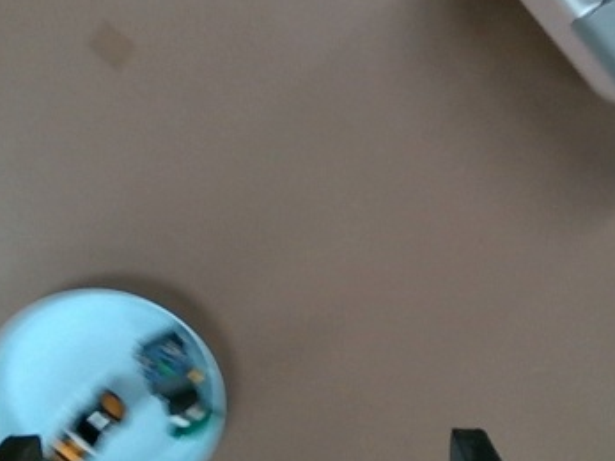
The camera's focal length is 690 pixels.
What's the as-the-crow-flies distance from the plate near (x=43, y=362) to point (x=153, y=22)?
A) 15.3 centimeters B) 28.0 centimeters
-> B
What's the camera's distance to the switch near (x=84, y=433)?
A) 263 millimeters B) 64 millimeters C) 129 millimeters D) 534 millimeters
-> D
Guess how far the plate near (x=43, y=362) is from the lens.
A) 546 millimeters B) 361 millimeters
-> A
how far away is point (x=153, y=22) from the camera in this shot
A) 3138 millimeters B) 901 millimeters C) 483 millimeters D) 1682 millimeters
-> C
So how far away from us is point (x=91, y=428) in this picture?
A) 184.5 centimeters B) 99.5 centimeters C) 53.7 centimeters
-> C
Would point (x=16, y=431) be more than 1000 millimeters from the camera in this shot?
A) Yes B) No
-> B
